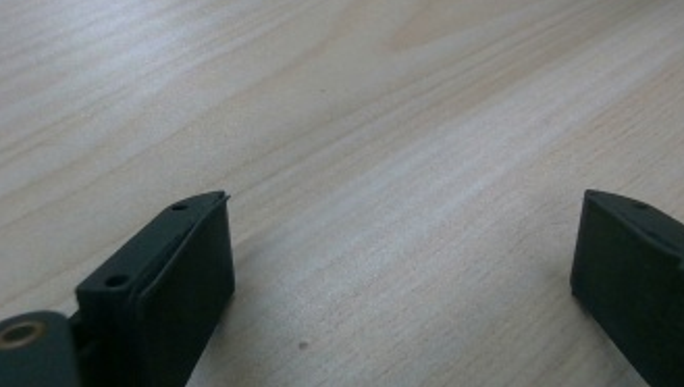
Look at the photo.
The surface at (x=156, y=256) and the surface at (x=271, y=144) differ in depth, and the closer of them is the surface at (x=156, y=256).
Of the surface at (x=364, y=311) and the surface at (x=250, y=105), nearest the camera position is the surface at (x=364, y=311).
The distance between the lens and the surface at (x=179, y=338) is 6.8 centimeters.
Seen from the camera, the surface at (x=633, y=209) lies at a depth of 7.7 centimeters.
